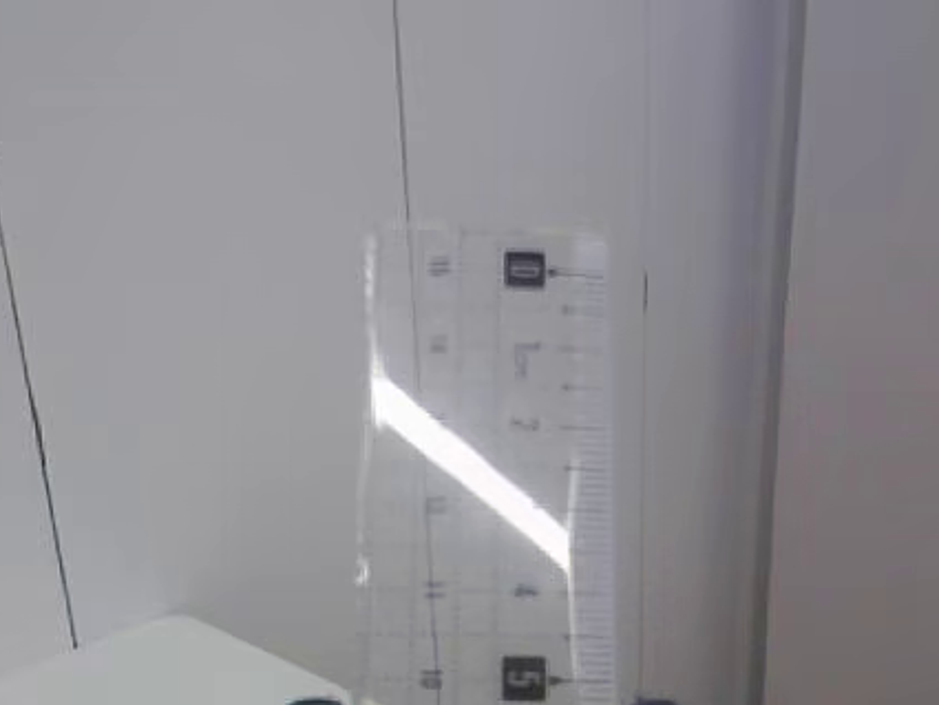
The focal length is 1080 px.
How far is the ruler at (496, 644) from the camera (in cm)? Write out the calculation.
Actual span ~ 2.9 cm
Opposite edges: (365, 644), (615, 644)
Apparent span = 615 - 365 = 250 px
Distance from the camera = focal length * actual span / apparent span = 1080 * 2.9 / 250 = 12.5 cm
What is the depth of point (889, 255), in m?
1.507
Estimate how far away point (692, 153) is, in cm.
141.8
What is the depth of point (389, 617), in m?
0.127
